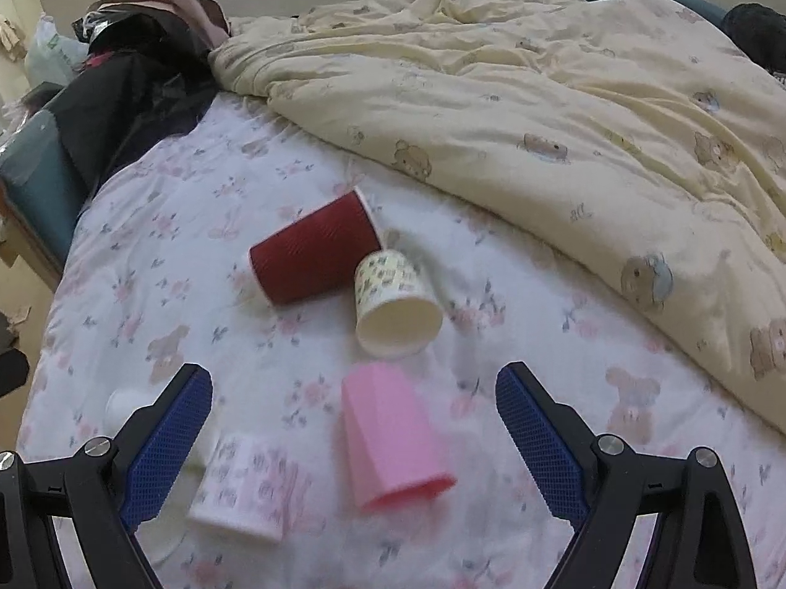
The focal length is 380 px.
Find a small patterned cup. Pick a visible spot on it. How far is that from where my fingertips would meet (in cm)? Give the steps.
Where the fingertips would meet: pixel (356, 368), depth ≈ 12.9 cm
Small patterned cup: pixel (396, 306), depth ≈ 28.2 cm
Forward = object depth - fingertip depth = 28.2 - 12.9 = 15.3 cm
Right of the fingertips ≈ 3.1 cm
Down from the fingertips ≈ -0.4 cm
Total distance = √(forward² + right² + down²) = √(15.3² + 3.1² + (-0.4)²) = 15.6 cm
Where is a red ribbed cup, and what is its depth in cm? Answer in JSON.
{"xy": [317, 250], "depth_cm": 34.2}
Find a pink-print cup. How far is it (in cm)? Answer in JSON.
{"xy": [250, 487], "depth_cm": 20.7}
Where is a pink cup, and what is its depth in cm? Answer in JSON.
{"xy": [394, 441], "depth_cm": 21.5}
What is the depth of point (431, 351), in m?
0.31
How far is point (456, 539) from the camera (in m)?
0.20
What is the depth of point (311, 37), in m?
0.68
